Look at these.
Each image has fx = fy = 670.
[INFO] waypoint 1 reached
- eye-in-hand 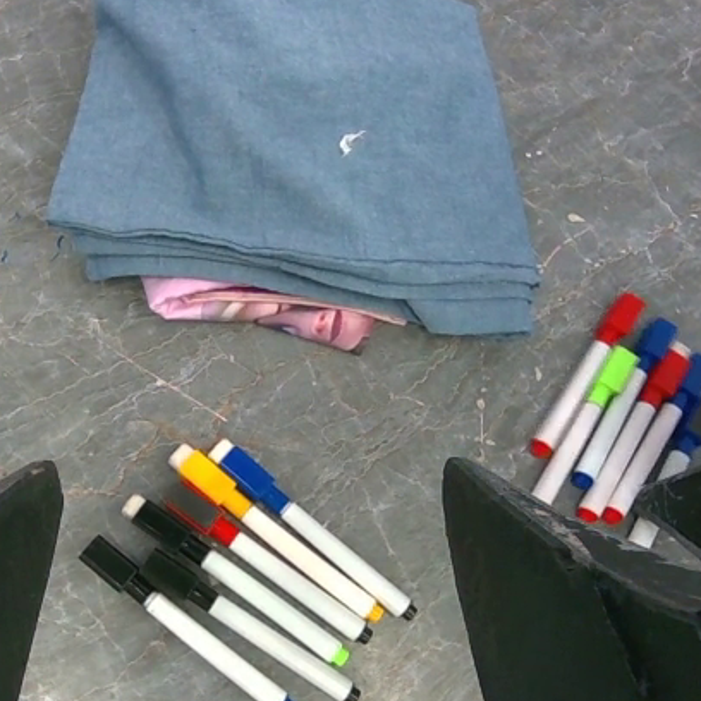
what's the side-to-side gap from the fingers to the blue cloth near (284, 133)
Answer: Right by 0.6 inches
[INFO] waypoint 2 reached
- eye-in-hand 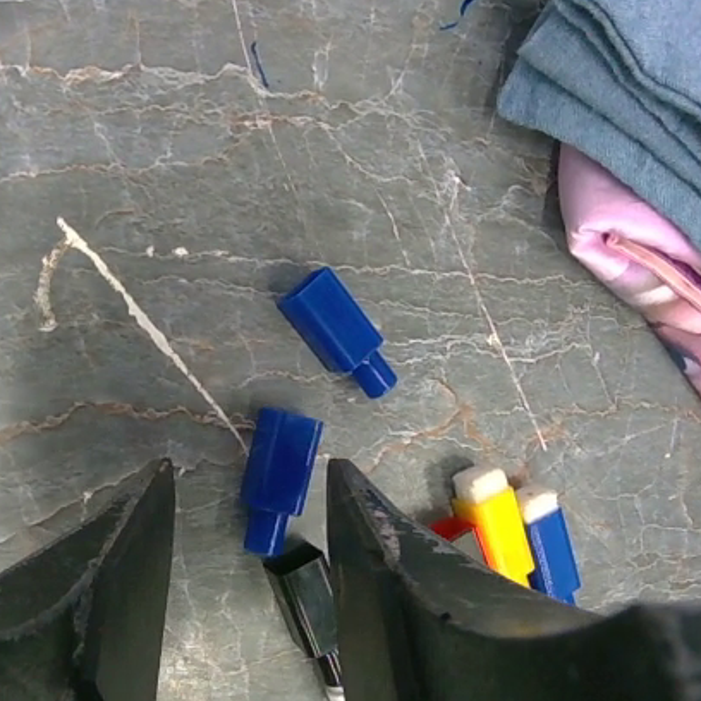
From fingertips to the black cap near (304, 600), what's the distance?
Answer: 1.3 inches
